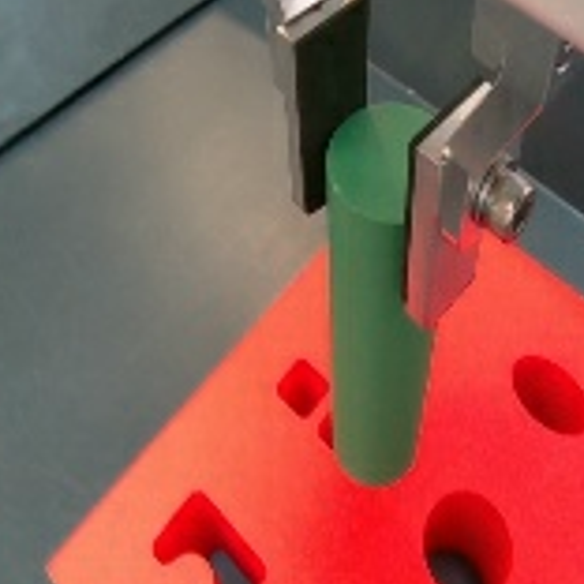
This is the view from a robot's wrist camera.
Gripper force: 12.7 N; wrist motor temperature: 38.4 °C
Which one is deeper in the image, the spot at pixel (80, 192) or the spot at pixel (432, 496)?
=> The spot at pixel (80, 192).
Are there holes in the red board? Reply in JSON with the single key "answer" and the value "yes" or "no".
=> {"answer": "yes"}
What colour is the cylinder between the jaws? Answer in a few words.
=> Green
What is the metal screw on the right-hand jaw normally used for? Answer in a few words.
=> Fastening parts together
Taking 6.1 centimeters as the threshold, is the peg @ (372, 286) beyond it from the camera? Yes or no?
=> Yes.
Checking: how far is the peg @ (372, 286) from the spot at pixel (28, 87) in cm?
=> 36.6 centimeters.
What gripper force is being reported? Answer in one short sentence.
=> The gripper force is 12.7 N.
